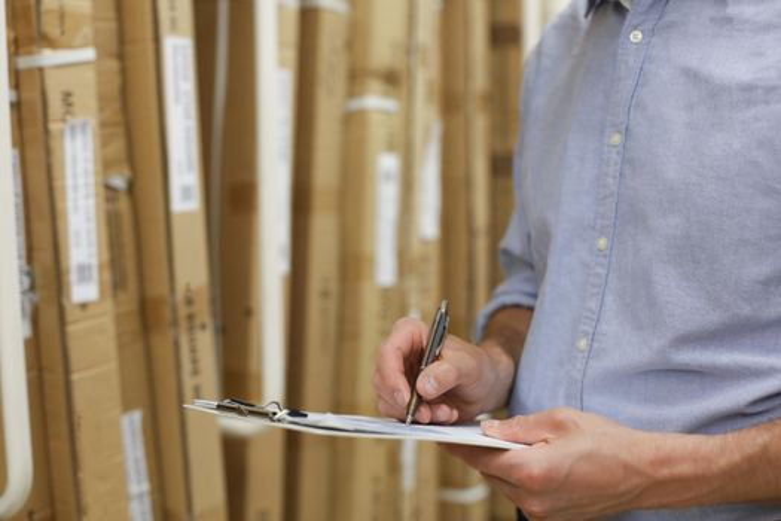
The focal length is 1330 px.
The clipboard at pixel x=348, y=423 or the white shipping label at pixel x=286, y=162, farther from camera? It would be the white shipping label.
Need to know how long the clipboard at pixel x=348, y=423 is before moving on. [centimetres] It comes to about 30.5 centimetres.
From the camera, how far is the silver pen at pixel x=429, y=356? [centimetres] 129.9 centimetres, roughly.
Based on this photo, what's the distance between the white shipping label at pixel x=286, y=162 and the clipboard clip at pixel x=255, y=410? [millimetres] approx 602 millimetres
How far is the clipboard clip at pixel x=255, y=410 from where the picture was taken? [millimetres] It's roughly 1197 millimetres from the lens.
